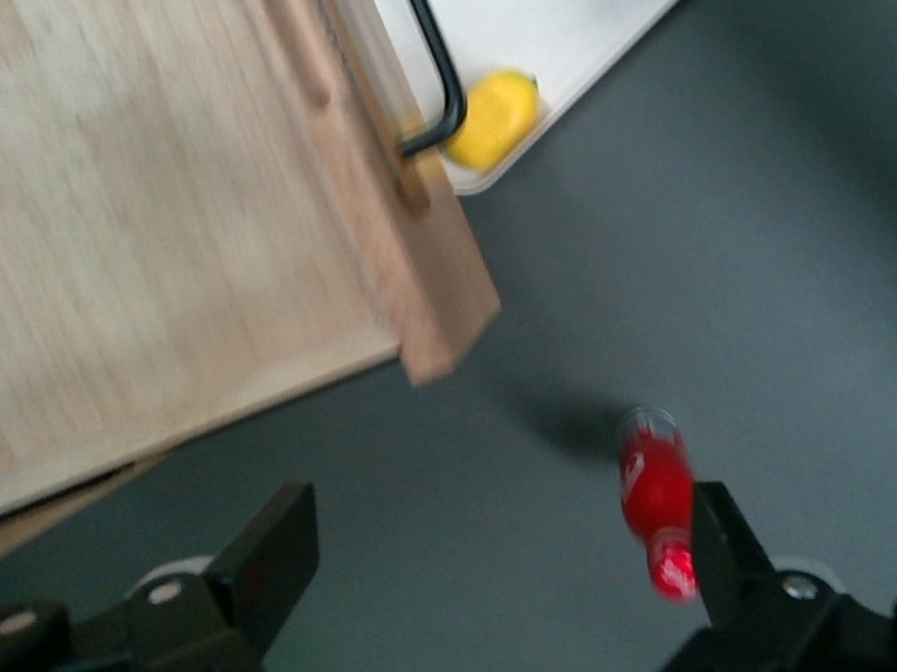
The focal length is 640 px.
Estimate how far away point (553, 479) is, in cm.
53.0
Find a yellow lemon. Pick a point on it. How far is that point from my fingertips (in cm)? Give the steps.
Where the fingertips would meet: pixel (497, 494), depth ≈ 15.5 cm
Yellow lemon: pixel (502, 101), depth ≈ 44.9 cm
Ahead = object depth - fingertip depth = 44.9 - 15.5 = 29.4 cm
Right of the fingertips ≈ -1.5 cm
Down from the fingertips ≈ -17.6 cm
Distance = sqrt(ahead^2 + right^2 + down^2) = sqrt(29.4^2 + (-1.5)^2 + (-17.6)^2) = 34.3 cm
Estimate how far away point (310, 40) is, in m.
0.194
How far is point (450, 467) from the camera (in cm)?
53.6
